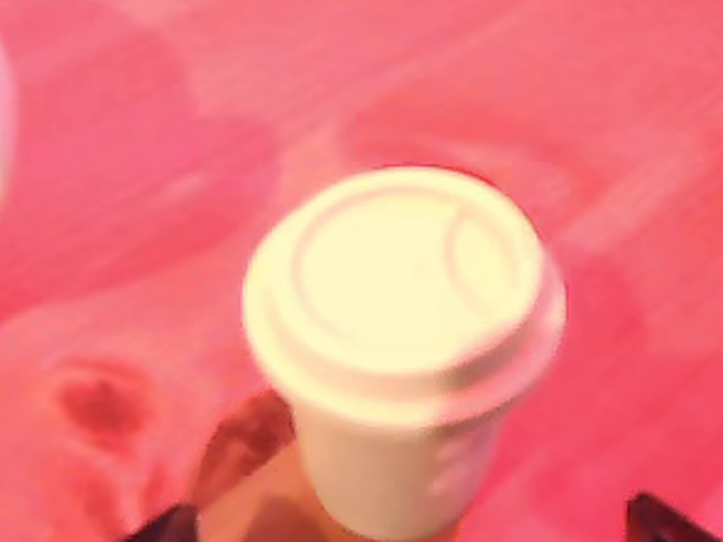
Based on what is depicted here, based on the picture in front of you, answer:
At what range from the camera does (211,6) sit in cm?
22.6

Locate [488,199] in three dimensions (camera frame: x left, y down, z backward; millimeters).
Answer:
(-15, -8, -130)

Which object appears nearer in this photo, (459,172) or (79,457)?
(79,457)

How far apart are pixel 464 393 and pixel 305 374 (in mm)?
17

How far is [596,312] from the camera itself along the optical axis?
17.5 centimetres

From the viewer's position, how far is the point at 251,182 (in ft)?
0.632

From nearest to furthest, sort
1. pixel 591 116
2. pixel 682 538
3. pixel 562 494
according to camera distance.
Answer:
pixel 682 538, pixel 562 494, pixel 591 116

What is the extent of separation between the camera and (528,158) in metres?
0.198

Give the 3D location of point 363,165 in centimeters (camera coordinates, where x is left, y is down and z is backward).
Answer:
(0.0, -1.9, -19.6)

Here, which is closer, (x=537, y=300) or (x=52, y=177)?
(x=537, y=300)

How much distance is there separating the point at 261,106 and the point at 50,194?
0.042m

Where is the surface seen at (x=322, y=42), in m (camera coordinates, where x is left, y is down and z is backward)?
(0.008, -0.045, -0.219)

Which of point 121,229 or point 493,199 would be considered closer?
point 493,199

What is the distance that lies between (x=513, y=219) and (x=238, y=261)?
0.065 m

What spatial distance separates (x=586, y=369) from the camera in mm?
167

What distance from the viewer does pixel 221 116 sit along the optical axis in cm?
20.4

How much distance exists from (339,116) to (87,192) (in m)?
0.048

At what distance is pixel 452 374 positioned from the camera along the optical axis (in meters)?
0.115

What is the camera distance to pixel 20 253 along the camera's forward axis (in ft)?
0.593

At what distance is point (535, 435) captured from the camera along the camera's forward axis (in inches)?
6.27

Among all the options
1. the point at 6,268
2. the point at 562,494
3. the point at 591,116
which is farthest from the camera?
the point at 591,116

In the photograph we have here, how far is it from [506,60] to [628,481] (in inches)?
3.71

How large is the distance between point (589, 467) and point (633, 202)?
0.055m
